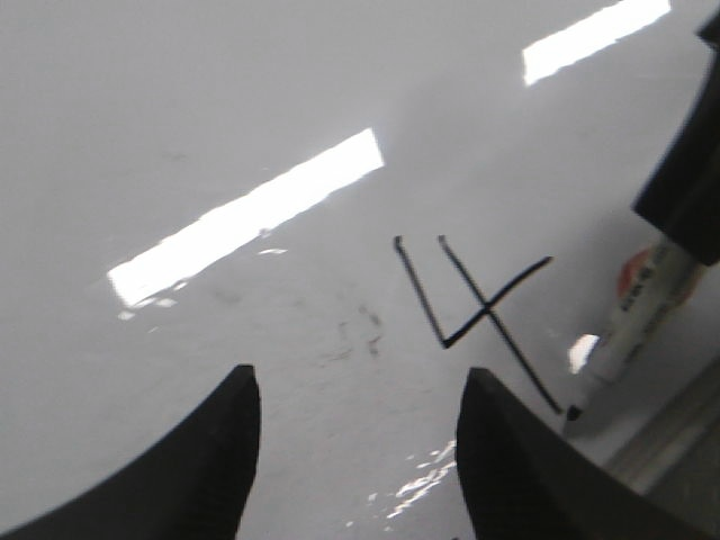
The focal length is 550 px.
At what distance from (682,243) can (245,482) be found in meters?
0.160

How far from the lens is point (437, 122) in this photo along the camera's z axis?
29.4 centimetres

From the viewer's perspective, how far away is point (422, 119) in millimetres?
293

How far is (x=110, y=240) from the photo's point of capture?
0.235m

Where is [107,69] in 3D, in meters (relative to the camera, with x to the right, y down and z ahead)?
(-0.121, -0.085, 0.267)

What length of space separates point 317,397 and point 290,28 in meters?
0.195

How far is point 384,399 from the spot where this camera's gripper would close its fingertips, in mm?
116

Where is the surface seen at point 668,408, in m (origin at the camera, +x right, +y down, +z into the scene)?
(0.138, 0.072, 0.251)

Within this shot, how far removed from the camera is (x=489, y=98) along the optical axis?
1.009 feet

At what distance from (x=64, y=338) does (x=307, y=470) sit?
0.107m

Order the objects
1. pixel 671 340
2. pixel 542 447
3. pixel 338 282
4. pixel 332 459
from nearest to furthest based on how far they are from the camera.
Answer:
pixel 542 447, pixel 332 459, pixel 338 282, pixel 671 340

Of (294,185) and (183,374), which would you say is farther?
(294,185)

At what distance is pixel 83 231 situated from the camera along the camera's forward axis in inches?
9.22

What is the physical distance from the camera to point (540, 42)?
33.4cm

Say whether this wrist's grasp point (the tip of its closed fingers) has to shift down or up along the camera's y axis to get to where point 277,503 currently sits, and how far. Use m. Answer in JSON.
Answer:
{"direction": "down", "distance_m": 0.061}

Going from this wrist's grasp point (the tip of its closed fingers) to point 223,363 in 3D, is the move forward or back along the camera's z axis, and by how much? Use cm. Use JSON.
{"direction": "forward", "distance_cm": 10.6}

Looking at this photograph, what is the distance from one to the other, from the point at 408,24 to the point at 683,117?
0.561 feet

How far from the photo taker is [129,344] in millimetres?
219

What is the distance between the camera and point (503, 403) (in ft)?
0.318

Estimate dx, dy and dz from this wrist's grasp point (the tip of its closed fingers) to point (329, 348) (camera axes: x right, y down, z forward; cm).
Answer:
(-1.3, 0.9, 11.6)

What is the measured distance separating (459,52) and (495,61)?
0.022m

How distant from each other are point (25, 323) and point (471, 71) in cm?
25.1

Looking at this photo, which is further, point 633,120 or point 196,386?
point 633,120

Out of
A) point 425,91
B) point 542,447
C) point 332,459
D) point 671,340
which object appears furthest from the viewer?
point 425,91

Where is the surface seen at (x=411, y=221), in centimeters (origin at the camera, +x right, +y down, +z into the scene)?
(2.4, -1.3, 26.6)

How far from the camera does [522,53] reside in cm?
32.7

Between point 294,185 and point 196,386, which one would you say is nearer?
point 196,386
